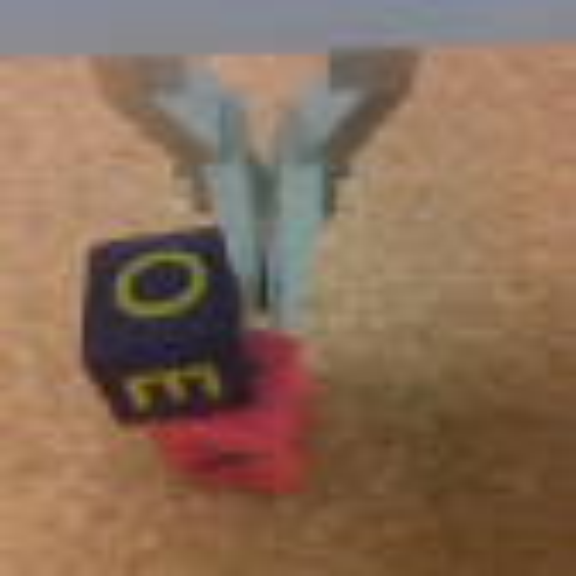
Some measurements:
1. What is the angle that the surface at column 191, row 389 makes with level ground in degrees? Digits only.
89
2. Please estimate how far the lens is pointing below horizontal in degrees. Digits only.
51
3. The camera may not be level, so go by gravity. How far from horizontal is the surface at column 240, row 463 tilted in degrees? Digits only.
89
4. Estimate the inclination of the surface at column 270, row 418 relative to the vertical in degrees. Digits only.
57
